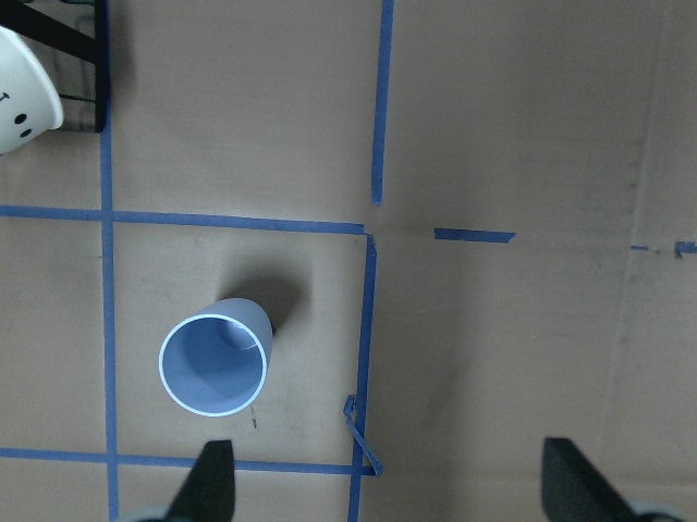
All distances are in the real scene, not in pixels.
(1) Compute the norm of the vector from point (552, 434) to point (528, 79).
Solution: 33.4 cm.
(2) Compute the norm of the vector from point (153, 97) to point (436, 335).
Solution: 33.0 cm.
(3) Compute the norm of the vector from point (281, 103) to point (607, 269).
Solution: 33.0 cm.
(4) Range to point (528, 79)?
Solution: 43.5 cm.
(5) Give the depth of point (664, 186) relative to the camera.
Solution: 45.1 cm.
